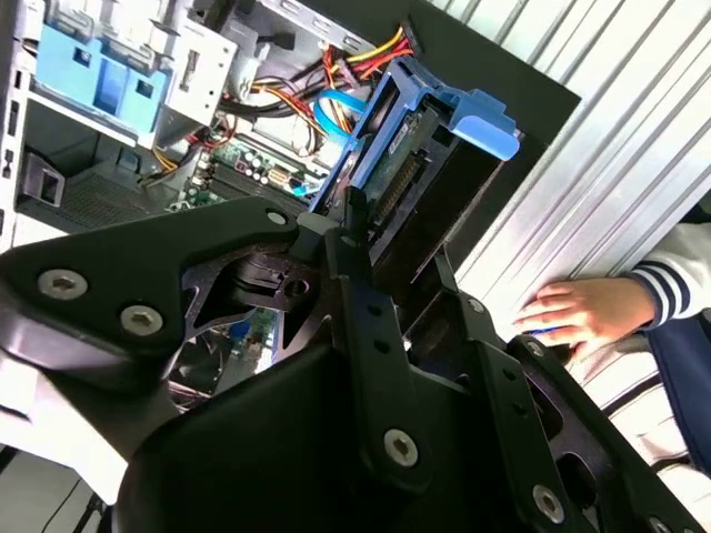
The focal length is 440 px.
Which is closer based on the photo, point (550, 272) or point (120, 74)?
point (120, 74)

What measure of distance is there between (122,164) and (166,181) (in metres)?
0.049

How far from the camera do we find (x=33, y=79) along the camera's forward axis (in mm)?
299

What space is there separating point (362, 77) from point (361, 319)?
23.9 cm

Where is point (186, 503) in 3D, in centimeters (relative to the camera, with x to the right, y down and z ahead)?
(-2.1, 2.9, 5.3)

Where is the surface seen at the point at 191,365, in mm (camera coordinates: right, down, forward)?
(-175, 109, 471)

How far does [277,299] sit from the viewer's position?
0.112 m

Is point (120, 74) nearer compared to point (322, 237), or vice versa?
point (322, 237)

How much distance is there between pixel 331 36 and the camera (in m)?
0.278

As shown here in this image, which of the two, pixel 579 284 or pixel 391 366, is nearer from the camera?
pixel 391 366

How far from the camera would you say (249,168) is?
1.543ft

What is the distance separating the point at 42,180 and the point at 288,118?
0.229m

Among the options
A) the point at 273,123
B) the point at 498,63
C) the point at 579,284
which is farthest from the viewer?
the point at 579,284

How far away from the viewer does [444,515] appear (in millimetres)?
66

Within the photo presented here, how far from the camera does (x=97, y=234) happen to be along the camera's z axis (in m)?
0.079

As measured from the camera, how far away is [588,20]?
415mm

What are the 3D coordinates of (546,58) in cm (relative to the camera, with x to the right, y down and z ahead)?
(19.0, -20.4, 43.1)

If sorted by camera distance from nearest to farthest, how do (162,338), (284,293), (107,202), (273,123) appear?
(162,338), (284,293), (107,202), (273,123)

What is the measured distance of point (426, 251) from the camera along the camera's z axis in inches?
5.16

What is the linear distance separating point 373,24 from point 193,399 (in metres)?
0.381

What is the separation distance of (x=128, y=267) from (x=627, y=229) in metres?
0.566

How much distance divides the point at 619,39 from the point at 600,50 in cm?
1.8

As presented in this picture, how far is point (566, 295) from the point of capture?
52.7 centimetres
